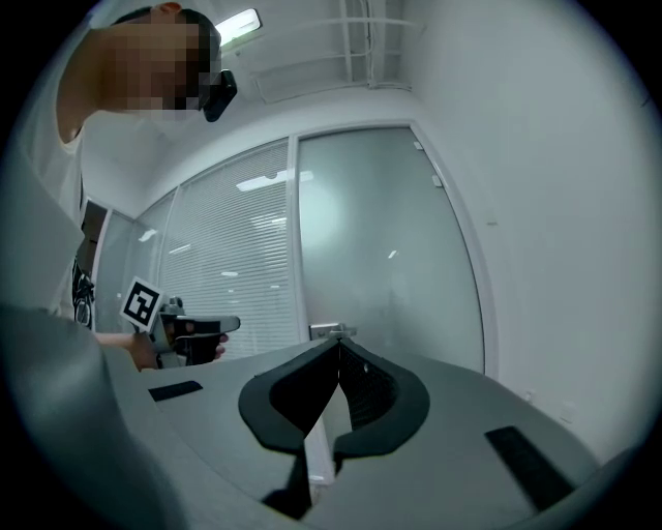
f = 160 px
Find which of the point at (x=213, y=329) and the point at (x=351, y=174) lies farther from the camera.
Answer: point at (x=351, y=174)
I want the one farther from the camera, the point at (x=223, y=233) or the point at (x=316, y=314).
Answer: point at (x=223, y=233)
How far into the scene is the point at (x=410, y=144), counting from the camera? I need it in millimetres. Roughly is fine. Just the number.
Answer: 871
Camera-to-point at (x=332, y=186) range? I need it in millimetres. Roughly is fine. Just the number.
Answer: 855
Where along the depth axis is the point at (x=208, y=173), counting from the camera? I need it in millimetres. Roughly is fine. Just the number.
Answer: 1019
